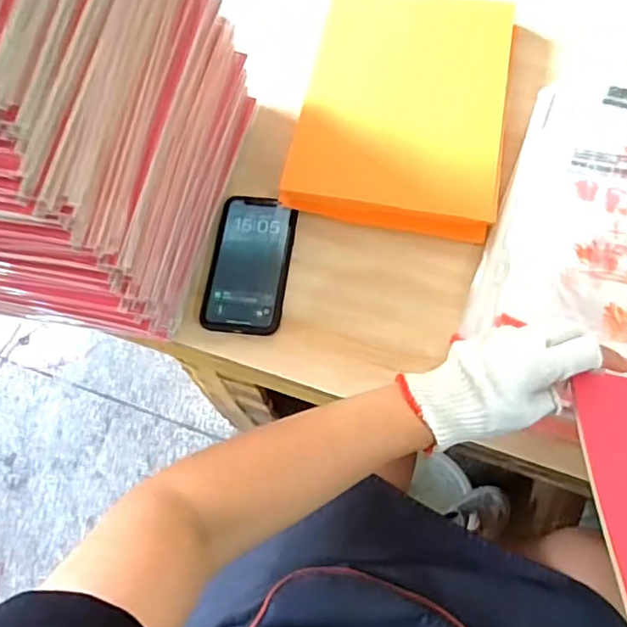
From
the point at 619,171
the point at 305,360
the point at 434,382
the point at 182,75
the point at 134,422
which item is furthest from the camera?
the point at 134,422

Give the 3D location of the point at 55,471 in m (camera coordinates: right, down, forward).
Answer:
(-0.571, 0.351, 1.349)

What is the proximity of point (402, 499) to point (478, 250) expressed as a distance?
10.36 inches

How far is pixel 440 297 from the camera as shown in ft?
1.911

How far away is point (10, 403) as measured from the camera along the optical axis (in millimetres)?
1406

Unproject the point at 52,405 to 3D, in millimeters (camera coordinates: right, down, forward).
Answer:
(-598, 211, 1403)

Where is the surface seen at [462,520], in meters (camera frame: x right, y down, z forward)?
(0.243, 0.337, 0.953)

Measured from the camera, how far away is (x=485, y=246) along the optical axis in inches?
23.49

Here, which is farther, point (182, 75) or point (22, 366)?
point (22, 366)

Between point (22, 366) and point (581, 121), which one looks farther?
point (22, 366)

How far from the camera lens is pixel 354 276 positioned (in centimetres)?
60.9

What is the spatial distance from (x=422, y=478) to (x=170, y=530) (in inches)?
31.57

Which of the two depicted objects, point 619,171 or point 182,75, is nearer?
point 182,75

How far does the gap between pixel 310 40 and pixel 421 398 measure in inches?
20.56

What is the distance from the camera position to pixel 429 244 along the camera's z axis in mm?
618

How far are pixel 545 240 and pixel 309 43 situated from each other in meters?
0.390

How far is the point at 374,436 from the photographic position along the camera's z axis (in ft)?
1.368

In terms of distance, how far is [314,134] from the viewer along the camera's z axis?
0.641 meters

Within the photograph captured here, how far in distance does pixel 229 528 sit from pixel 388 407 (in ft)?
0.440

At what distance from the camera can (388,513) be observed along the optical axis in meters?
0.580

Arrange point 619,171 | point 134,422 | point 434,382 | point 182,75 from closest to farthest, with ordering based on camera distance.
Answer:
point 434,382, point 182,75, point 619,171, point 134,422

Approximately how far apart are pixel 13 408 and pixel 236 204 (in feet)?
3.377

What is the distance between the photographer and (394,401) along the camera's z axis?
16.68 inches
